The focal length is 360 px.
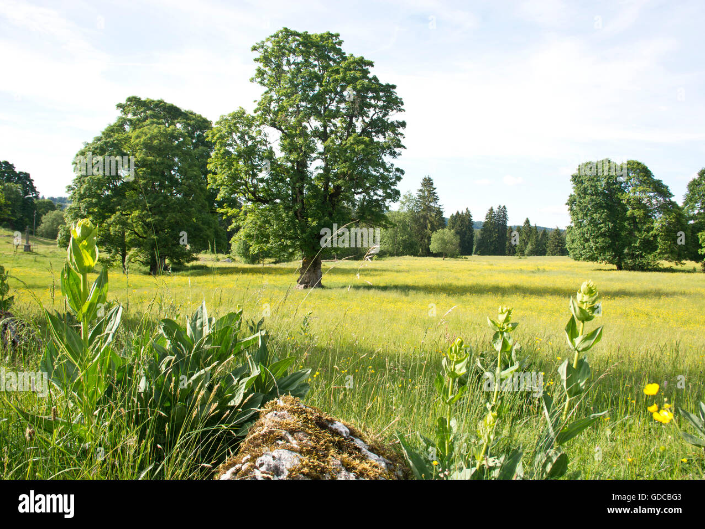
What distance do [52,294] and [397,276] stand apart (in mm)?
29577

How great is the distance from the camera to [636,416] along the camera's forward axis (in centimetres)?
429

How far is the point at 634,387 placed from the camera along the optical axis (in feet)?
16.8

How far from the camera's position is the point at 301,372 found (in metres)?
2.51

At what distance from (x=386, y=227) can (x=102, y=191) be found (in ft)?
66.8

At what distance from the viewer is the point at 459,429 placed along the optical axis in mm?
2259

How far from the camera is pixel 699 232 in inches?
1651

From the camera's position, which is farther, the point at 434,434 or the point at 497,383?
the point at 434,434

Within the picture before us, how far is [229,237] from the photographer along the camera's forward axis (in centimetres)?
4437

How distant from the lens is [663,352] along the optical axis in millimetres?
8228

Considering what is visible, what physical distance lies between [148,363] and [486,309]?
631 inches

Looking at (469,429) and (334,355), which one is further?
(334,355)

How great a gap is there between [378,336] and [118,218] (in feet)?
75.1

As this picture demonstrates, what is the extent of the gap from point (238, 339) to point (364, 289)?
18960 mm

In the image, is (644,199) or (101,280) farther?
(644,199)

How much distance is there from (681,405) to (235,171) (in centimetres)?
1932

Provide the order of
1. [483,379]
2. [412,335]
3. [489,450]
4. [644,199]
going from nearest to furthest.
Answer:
1. [489,450]
2. [483,379]
3. [412,335]
4. [644,199]

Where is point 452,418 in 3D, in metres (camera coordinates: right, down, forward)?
(0.58, 0.90, 2.12)

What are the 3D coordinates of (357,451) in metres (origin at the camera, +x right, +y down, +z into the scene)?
(0.03, 0.99, 1.92)

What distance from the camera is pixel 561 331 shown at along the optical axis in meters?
11.0

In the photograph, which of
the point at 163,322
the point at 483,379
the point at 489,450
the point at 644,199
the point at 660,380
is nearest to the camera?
the point at 489,450

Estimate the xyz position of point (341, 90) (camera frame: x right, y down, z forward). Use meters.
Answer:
(-0.58, -9.61, 20.04)

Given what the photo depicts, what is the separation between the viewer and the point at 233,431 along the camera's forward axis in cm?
205
